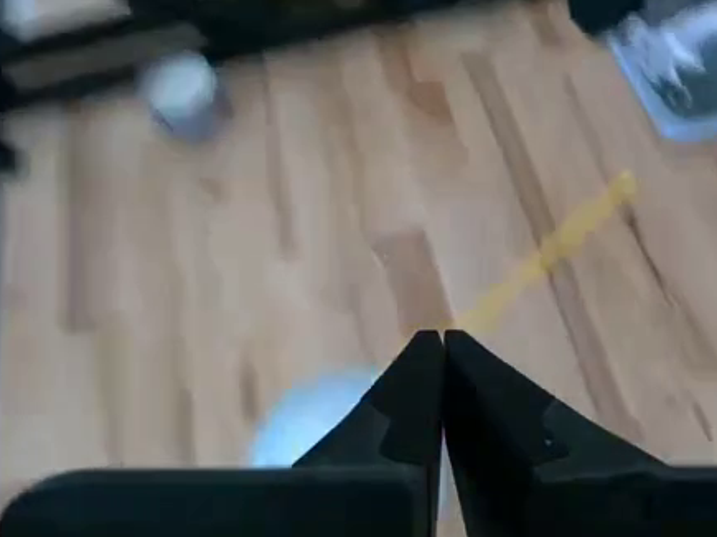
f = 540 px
Can you tell me which is farther away, point x=584, y=149 or point x=86, y=25? point x=86, y=25
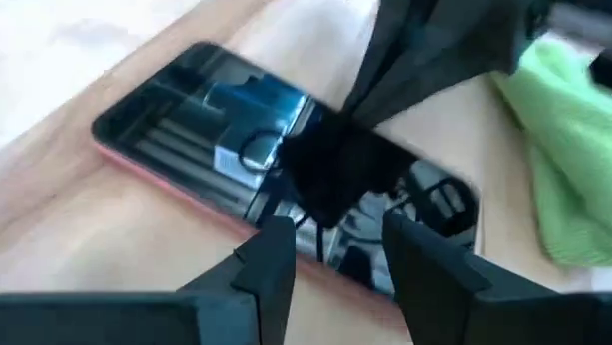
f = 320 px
Can you tell me which is farther away, point x=311, y=174 or point x=394, y=118? point x=394, y=118
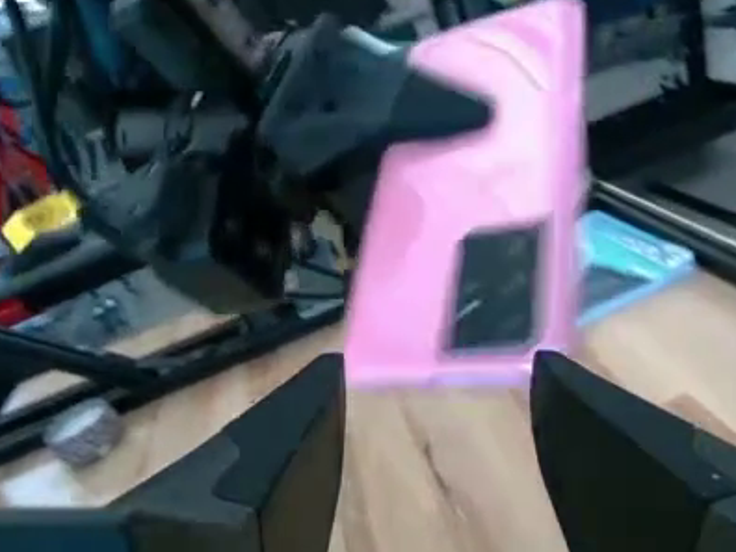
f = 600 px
Can you tell me which is farther away, point x=629, y=220 or point x=443, y=257? point x=629, y=220
